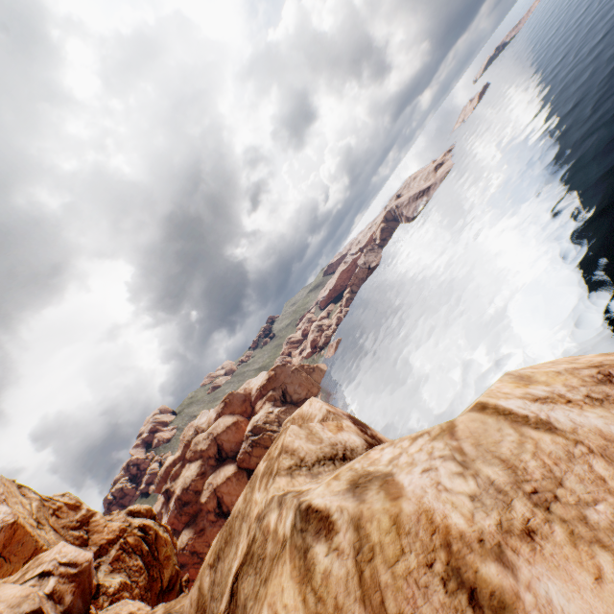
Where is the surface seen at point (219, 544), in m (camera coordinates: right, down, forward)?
(-1.30, 3.53, 4.56)

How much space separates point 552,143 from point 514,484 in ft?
300

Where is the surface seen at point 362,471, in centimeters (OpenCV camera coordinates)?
(41, 123, 229)

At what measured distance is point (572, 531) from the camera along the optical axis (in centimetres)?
135

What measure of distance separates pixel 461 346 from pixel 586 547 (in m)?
57.4

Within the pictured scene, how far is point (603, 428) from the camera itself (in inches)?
67.7

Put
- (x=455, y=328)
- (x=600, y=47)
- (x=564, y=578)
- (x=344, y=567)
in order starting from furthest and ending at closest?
(x=600, y=47), (x=455, y=328), (x=344, y=567), (x=564, y=578)

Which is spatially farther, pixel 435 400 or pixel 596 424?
pixel 435 400

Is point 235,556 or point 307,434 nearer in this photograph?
point 235,556

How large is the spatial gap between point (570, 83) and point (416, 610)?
115820 millimetres

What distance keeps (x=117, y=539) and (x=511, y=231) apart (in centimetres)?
7957

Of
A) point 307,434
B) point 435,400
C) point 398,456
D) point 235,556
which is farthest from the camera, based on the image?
point 435,400

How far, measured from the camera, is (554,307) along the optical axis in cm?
3972

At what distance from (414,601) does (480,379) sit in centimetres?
4995

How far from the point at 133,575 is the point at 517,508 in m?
49.5

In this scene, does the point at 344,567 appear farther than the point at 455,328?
No

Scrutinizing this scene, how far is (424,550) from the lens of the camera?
144cm

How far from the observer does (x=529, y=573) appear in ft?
4.15

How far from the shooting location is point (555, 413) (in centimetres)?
192

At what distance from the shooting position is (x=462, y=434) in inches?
76.8

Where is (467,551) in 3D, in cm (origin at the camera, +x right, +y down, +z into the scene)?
(72, 110, 138)

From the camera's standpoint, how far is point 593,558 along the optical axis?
124 centimetres

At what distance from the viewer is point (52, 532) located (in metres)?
32.5
